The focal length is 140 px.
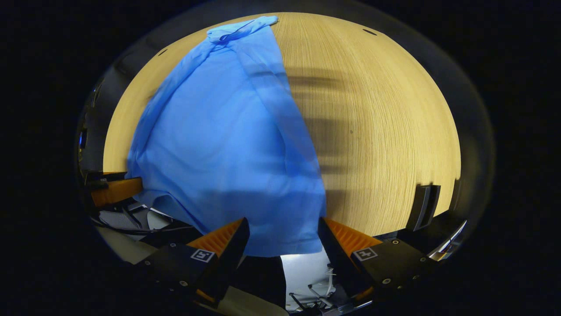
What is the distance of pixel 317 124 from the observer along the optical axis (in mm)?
132

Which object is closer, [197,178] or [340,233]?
[340,233]

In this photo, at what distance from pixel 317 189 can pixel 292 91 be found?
0.399ft

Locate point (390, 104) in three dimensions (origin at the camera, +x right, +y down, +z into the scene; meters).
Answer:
(0.143, -0.084, 0.127)

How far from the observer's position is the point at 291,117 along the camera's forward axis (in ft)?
0.43

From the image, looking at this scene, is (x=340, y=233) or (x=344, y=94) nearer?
(x=340, y=233)

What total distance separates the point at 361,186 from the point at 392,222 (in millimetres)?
79

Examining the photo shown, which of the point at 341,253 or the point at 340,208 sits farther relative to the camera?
the point at 340,208

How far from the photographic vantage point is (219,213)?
0.13 m

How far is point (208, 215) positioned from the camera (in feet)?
0.44

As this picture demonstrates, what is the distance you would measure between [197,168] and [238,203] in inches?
2.51

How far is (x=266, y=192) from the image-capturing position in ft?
0.43

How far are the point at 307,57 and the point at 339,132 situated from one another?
0.14m

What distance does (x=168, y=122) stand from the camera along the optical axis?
140mm

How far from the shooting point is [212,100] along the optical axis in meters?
0.14

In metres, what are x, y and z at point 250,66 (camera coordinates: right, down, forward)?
(-0.041, -0.142, 0.142)

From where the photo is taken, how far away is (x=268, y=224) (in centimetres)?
13.2
